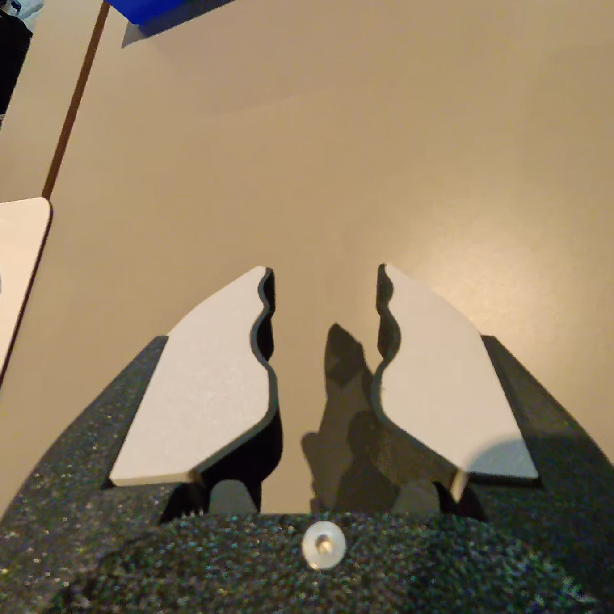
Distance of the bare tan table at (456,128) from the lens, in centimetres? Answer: Estimated at 18.0 centimetres.
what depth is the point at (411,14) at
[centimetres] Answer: Somewhere near 20.9 centimetres.
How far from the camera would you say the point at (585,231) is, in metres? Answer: The point at (585,231) sits about 0.142 metres away.
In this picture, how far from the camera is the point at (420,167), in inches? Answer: About 7.3 inches from the camera.
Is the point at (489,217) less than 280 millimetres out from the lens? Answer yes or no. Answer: yes
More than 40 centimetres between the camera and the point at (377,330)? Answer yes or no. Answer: no
